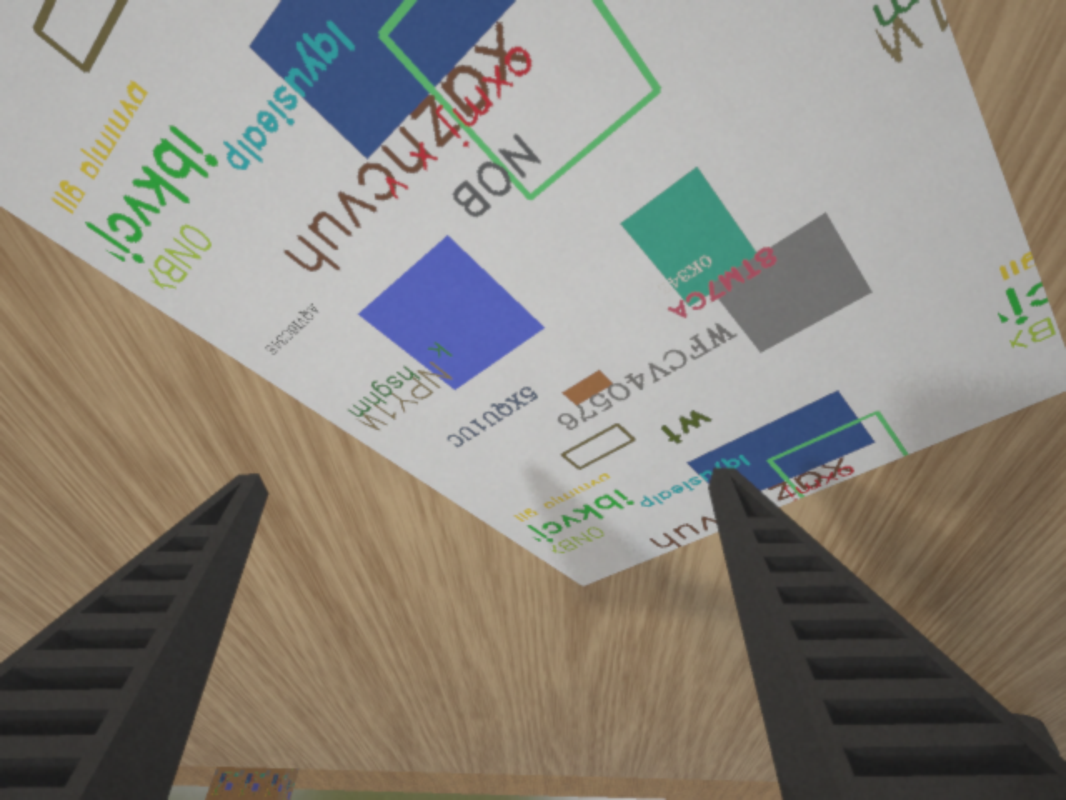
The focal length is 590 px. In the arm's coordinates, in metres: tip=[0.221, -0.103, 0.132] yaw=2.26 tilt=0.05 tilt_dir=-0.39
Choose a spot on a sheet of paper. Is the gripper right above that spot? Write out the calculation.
Sheet of paper: pixel (552, 234)
Where the gripper would land: (509, 288)
Error right in the picture ≈ 0.012 m
Error up in the picture ≈ 0.017 m
Picture right, in the arm's axes = (cos(yaw), sin(yaw)) = (cos(2.26), sin(2.26)) = (-0.636, 0.772)
Picture up, in the arm's axes = (-sin(yaw), cos(yaw)) = (-0.772, -0.636)
Move = error right * picture right + error up * picture up = 0.012 * (-0.636, 0.772) + 0.017 * (-0.772, -0.636) = (-0.021, -0.002) m
Goal = tip + move = (0.221, -0.103) + (-0.021, -0.002) = (0.200, -0.105) m
Distance to move = sqrt((-0.021)^2 + (-0.002)^2) = 0.021 m
Lined up (within 0.02 m)? 0.021 >= 0.02, so no
